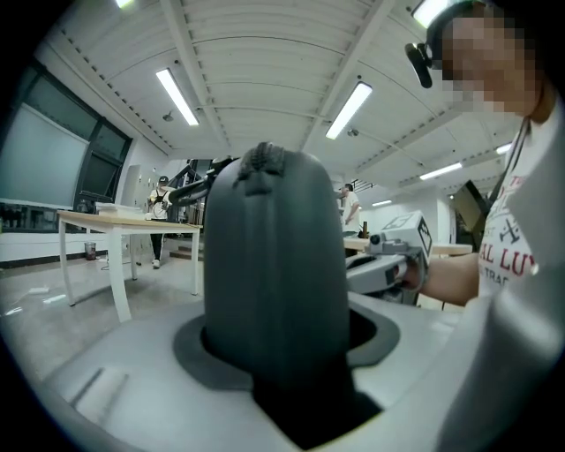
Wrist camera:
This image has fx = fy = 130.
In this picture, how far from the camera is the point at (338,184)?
373.4 centimeters.

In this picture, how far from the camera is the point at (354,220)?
208.0 centimeters.

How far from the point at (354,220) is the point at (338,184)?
204.3 centimeters.

